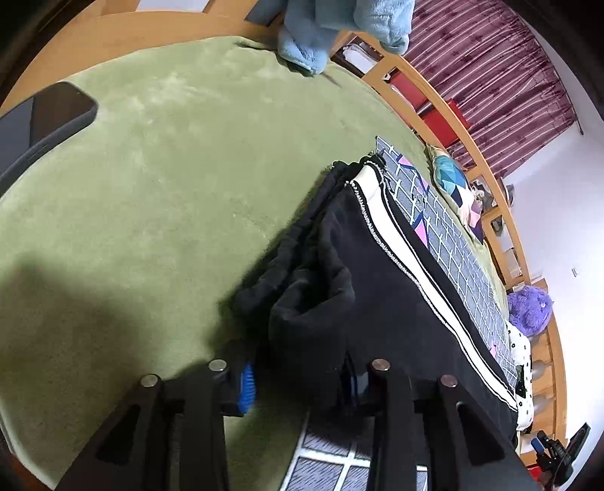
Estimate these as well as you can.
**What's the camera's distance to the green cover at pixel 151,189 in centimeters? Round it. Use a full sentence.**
In this image, the depth of the green cover at pixel 151,189 is roughly 10 cm.

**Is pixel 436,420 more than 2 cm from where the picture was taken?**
yes

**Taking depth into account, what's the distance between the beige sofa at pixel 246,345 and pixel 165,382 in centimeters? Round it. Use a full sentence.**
I'd need a view that shows the beige sofa, and this one doesn't.

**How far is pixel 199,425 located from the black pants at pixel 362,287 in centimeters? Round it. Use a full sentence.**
The distance from pixel 199,425 to the black pants at pixel 362,287 is 14 cm.

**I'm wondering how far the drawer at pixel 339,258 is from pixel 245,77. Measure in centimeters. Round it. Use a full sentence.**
I can't find the drawer in this picture.

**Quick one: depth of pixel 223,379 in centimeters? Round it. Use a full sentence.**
Relative to the camera, pixel 223,379 sits at a depth of 7 cm.

